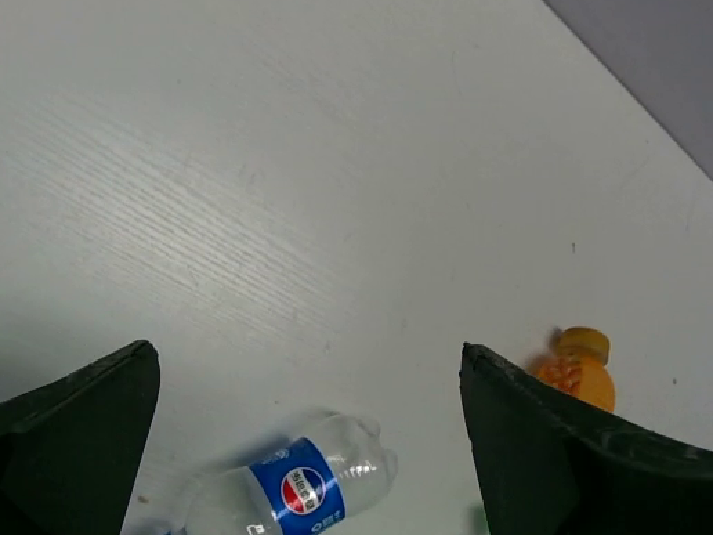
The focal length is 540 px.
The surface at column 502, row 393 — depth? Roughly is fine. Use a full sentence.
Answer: The surface at column 502, row 393 appears at a camera distance of 11 cm.
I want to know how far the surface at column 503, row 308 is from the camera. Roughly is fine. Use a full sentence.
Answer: Seen from the camera, the surface at column 503, row 308 lies at a depth of 46 cm.
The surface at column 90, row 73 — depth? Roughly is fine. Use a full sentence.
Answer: Looking through the camera, the surface at column 90, row 73 is about 31 cm away.
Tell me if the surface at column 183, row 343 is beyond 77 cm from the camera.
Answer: no
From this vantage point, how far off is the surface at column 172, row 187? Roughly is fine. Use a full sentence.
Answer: Seen from the camera, the surface at column 172, row 187 lies at a depth of 33 cm.
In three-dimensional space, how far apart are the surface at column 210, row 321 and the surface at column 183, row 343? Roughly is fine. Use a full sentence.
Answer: The surface at column 183, row 343 lies at a distance from the surface at column 210, row 321 of about 2 cm.
